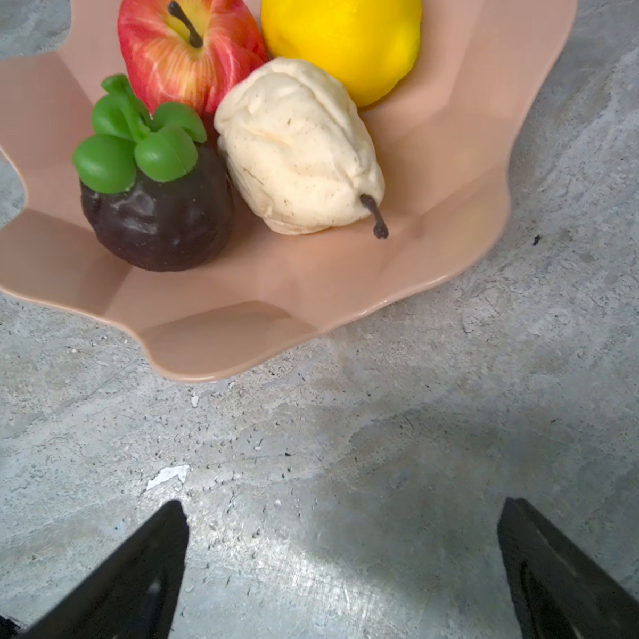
If we keep only the pixel columns to the right of the yellow lemon's center, is the red apple's center kept? no
Poking the red apple so it moves away from the image's vertical centre line: right or left side? right
If I poke the salmon-pink fruit bowl at column 212, row 318 on its right side, will it slide toward the centre of the photo? no
Should the camera swing left or right to carry the salmon-pink fruit bowl at column 212, row 318 away from the centre of the view? right
